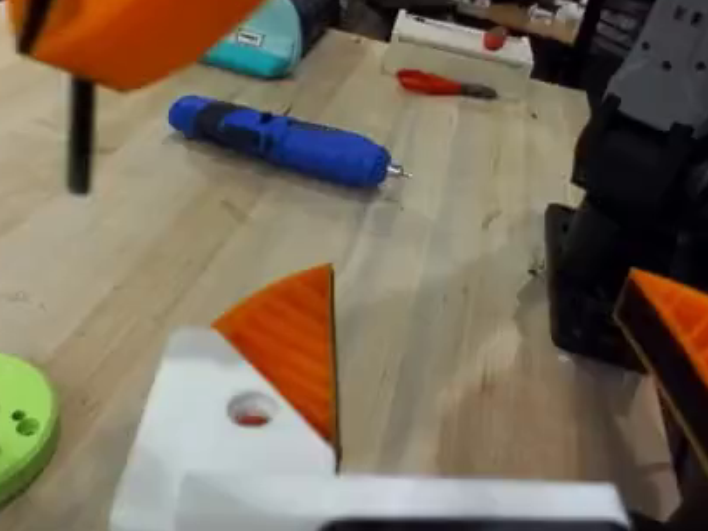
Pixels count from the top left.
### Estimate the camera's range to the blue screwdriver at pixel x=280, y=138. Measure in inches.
around 21.8 inches

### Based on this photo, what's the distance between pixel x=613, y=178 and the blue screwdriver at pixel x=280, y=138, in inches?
around 10.8 inches

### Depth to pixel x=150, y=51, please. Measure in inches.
around 5.2 inches

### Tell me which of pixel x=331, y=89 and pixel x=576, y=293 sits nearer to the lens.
pixel x=576, y=293

